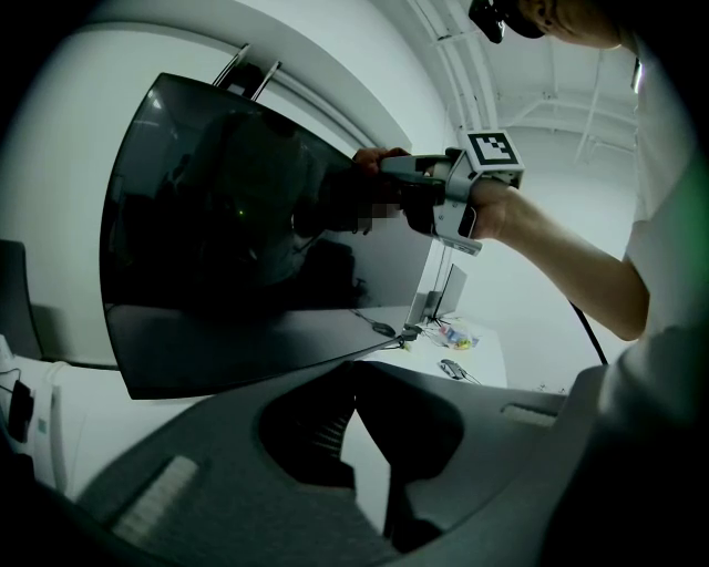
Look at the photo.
please estimate depth for the monitor near (232,256)
Use mm. Number only.
152
Please tell me the depth of the spot at (455,257) as seen from the camera. Use mm. Number only.
1666
Can you tell how far the spot at (490,331) is from the camera, in mm? Number only.
1343
Along the viewing direction, how far away is the spot at (431,349), in mm? Number only.
742
how far is it the spot at (355,260) to the monitor near (232,256)
Use mm. Number only.
179
